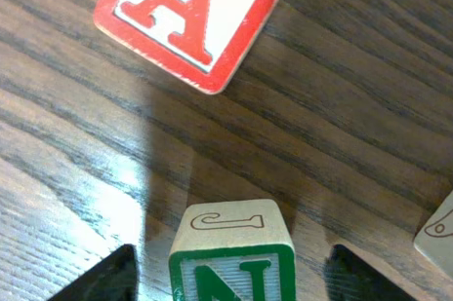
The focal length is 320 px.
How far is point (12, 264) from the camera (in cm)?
10.7
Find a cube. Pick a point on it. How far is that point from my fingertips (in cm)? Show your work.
Where the fingertips would meet: at (227, 263), depth: about 9.5 cm
Cube: at (232, 251), depth: about 7.3 cm
Forward = object depth - fingertip depth = 7.3 - 9.5 = -2.2 cm
Right of the fingertips: about 0.2 cm
Down from the fingertips: about -1.1 cm
Distance = sqrt(forward^2 + right^2 + down^2) = sqrt((-2.2)^2 + 0.2^2 + (-1.1)^2) = 2.5 cm
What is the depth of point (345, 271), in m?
0.078
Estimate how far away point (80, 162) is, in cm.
10.0
